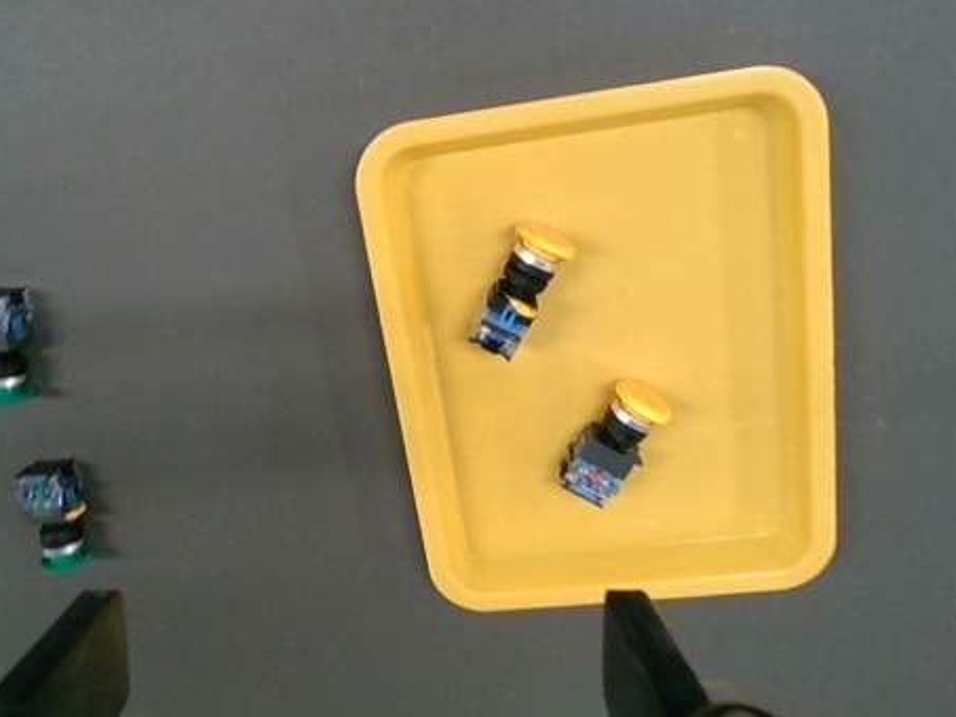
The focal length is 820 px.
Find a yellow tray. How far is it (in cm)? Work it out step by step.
Position in the image: (684, 186)
Edge pixels: (389, 361), (830, 322)
Span in pixels = √((830 - 389)² + (361 - 322)²) = 443 px
Real span ≈ 26.3 cm
Distance = focal length × real span / span in pixels = 820 × 26.3 / 443 = 48.7 cm
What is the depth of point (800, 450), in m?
0.510
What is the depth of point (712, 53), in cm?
45.7
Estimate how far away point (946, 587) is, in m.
0.542
